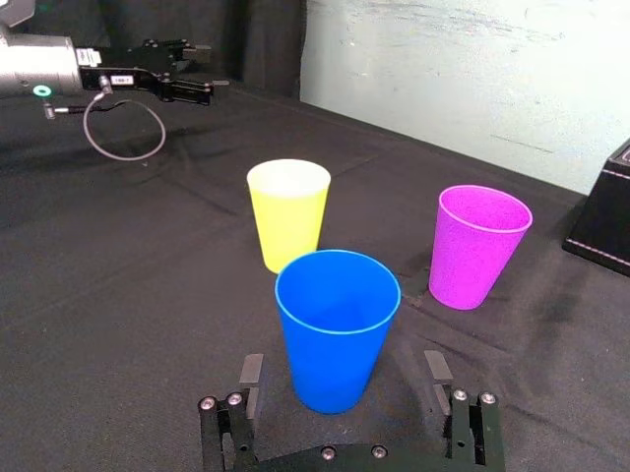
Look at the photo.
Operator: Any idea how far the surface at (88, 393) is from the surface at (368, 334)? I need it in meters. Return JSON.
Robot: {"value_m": 0.178}
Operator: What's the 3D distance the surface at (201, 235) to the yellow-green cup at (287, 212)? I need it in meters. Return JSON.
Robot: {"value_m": 0.127}
